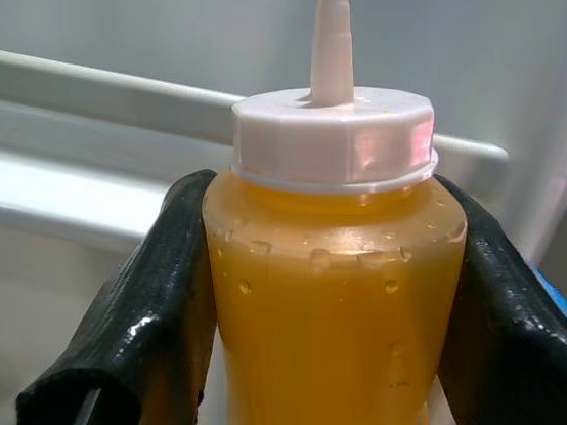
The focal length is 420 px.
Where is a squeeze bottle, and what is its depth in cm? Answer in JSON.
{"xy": [336, 236], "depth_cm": 5.9}
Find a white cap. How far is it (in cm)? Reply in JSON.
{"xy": [338, 137], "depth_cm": 5.8}
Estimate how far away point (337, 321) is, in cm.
6.1
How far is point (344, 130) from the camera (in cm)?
5.8
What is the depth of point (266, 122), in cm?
6.1
